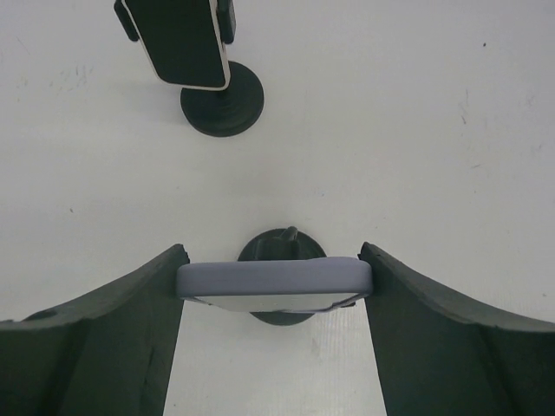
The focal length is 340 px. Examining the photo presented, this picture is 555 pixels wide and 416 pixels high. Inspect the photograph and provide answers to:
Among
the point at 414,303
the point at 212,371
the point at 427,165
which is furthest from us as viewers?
the point at 427,165

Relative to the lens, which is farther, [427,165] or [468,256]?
[427,165]

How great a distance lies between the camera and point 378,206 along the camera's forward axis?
16.93 inches

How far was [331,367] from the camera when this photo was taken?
14.98 inches

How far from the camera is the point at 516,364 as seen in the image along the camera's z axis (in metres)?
0.052

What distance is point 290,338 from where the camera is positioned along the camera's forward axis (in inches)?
15.30

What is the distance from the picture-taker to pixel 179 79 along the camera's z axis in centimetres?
33.9

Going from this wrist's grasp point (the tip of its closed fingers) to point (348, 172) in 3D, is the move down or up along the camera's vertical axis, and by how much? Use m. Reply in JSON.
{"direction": "up", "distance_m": 0.069}

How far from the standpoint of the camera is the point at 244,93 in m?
0.454

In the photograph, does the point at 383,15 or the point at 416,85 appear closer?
the point at 416,85

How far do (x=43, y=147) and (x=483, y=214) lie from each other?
58.2cm

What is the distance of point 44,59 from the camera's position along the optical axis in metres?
0.482

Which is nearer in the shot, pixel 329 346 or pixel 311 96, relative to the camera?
pixel 329 346

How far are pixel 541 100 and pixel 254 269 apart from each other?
1.805 ft

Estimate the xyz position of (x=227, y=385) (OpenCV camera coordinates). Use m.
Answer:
(-0.057, 0.193, 0.375)

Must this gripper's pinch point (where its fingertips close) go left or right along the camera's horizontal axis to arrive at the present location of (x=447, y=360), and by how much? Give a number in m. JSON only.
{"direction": "right", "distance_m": 0.038}

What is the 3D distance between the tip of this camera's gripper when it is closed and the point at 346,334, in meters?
0.282

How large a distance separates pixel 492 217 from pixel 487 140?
4.29 inches

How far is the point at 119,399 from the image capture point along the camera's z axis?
0.273ft

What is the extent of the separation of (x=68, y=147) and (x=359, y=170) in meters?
0.387

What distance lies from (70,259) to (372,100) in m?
0.444

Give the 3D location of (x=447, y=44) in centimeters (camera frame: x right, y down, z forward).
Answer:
(24.9, -24.9, 49.6)

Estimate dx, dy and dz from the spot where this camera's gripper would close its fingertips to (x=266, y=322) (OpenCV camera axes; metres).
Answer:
(-0.012, 0.110, 0.243)

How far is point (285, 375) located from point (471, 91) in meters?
0.454

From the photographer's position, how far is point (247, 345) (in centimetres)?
38.6

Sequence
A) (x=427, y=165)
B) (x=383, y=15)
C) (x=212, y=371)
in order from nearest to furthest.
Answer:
1. (x=212, y=371)
2. (x=427, y=165)
3. (x=383, y=15)

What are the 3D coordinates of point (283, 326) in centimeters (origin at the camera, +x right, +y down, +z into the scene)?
(0.5, 13.2, 39.2)
